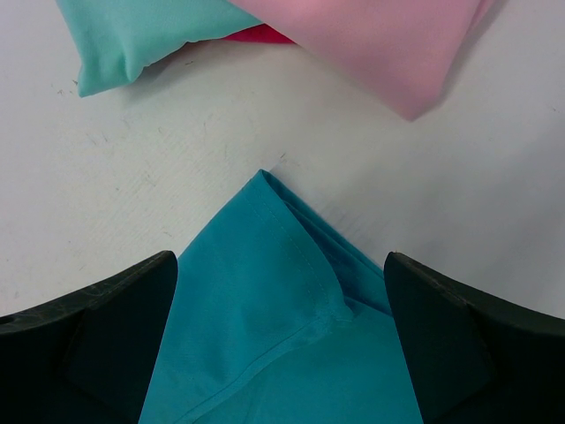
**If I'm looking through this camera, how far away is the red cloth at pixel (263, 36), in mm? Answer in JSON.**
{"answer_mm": 222}

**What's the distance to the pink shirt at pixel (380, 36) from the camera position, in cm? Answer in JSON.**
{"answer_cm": 17.3}

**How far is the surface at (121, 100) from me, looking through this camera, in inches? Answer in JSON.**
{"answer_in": 10.5}

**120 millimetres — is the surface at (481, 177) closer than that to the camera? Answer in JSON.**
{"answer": false}

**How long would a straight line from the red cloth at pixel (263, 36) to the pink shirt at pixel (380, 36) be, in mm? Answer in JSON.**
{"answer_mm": 82}

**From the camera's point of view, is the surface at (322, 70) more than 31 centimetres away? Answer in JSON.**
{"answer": false}

